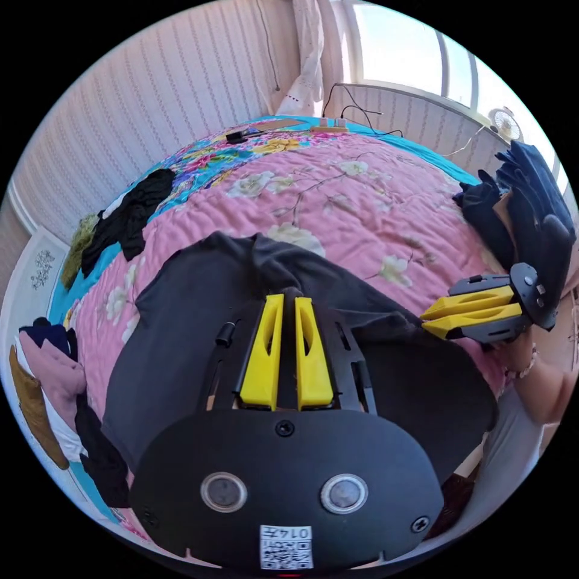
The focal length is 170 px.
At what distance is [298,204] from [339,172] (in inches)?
6.84

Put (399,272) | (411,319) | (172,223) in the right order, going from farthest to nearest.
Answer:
(172,223), (399,272), (411,319)

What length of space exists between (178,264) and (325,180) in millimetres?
349

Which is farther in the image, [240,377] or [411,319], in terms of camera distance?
[411,319]

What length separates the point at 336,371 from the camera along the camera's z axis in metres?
0.069

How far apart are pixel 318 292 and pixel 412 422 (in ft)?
0.635

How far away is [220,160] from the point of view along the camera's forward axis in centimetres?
51.1

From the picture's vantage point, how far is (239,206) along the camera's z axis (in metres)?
0.314

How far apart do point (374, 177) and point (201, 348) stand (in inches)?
19.74

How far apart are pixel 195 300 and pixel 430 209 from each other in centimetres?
49.0

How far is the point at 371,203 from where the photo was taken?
28.8 centimetres

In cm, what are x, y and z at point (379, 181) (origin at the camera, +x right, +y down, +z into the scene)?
(21.1, -27.5, 32.5)

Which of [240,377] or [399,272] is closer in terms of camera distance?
[240,377]

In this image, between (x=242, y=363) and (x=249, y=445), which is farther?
(x=242, y=363)

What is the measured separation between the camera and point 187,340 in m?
0.203

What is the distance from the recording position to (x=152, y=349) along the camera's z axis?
0.200 m

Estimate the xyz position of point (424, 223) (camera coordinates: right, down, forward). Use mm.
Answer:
(252, -136, 249)

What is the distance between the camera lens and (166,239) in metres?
0.303

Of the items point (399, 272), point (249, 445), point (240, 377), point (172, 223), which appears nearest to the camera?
point (249, 445)

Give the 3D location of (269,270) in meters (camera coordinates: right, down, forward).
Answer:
(-0.029, -0.032, 0.218)

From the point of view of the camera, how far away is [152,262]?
28.4 centimetres

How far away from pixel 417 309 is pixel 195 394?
30.2 centimetres

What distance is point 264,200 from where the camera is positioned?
315 mm
